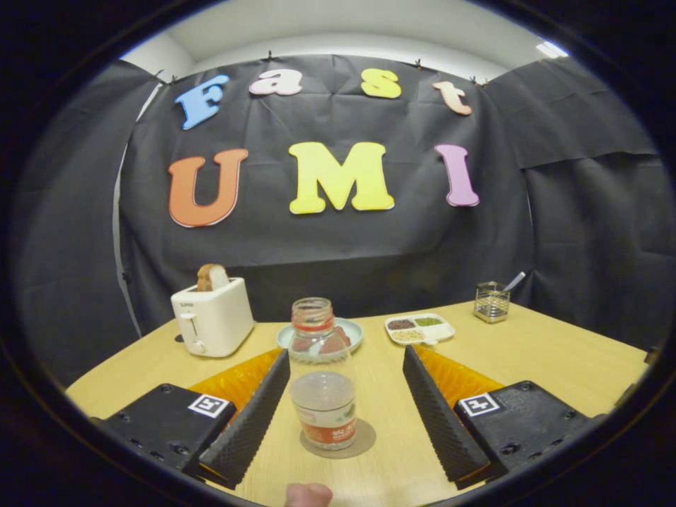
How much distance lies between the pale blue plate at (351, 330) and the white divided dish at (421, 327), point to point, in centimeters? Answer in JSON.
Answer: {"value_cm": 17.2}
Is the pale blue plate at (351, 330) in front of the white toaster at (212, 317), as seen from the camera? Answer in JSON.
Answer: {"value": false}
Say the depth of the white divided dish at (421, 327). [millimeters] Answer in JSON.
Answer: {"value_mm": 507}
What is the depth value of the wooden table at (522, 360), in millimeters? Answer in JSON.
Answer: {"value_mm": 284}
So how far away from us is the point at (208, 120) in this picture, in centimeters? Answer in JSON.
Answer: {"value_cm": 68.8}
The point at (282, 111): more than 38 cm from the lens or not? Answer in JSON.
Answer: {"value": true}
